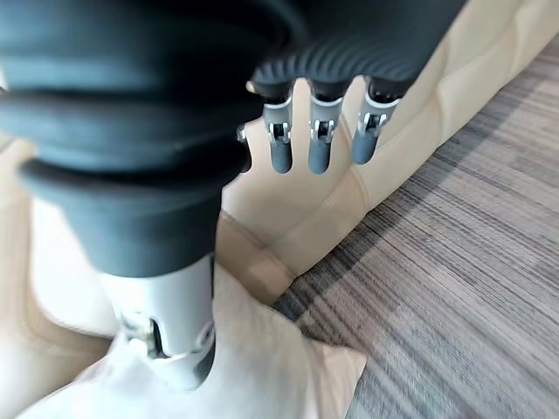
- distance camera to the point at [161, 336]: 7.7 centimeters
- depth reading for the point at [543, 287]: 43.6 centimeters
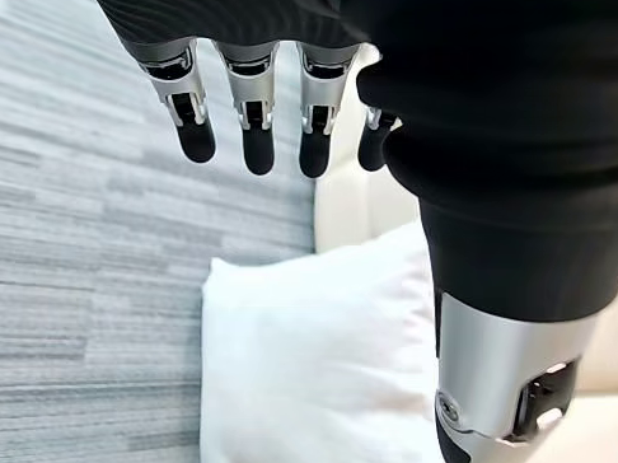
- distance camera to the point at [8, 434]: 45.3 centimeters
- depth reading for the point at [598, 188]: 4.9 centimeters
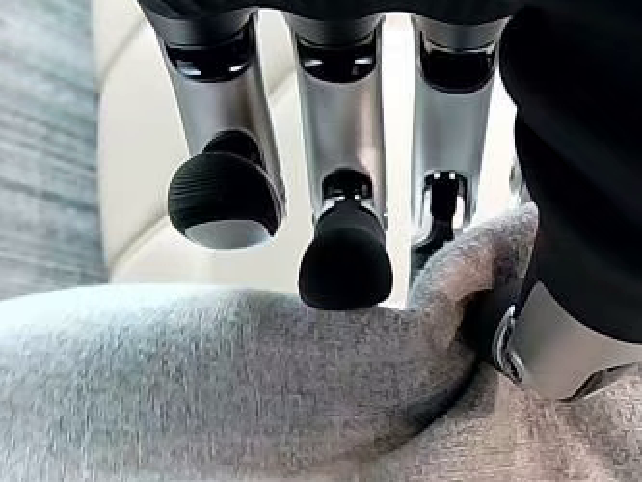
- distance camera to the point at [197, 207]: 12.5 centimeters
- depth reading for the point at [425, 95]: 14.0 centimeters
